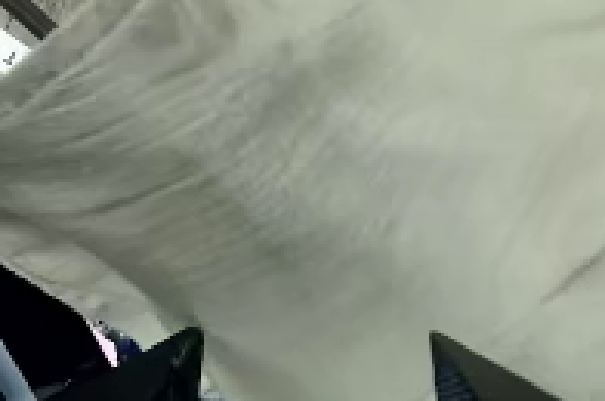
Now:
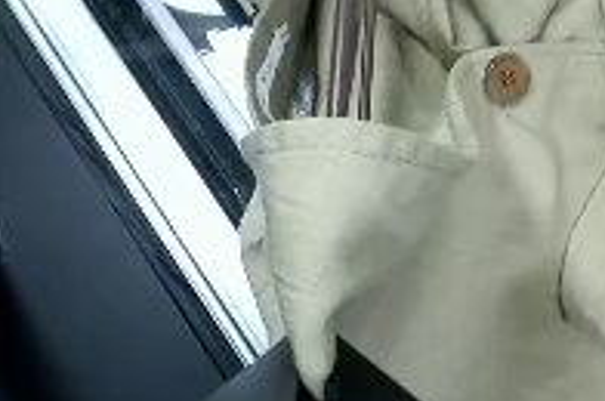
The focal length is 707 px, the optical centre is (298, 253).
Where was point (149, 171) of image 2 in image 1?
out of view
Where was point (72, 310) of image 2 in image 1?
out of view
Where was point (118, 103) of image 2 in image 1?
out of view
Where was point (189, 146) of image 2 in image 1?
out of view
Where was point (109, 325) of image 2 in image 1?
out of view
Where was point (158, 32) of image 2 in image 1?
out of view
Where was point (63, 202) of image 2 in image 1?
out of view
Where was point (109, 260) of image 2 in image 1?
out of view
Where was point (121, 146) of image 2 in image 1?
out of view
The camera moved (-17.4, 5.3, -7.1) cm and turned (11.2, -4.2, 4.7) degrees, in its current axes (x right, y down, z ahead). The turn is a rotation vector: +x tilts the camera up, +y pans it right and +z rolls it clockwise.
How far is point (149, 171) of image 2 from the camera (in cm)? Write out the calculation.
In image 1: out of view, so can't triangulate
Depth by eye ≈ 42.9 cm
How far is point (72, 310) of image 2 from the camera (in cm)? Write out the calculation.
In image 1: out of view, so can't triangulate
Depth by eye ≈ 41.5 cm
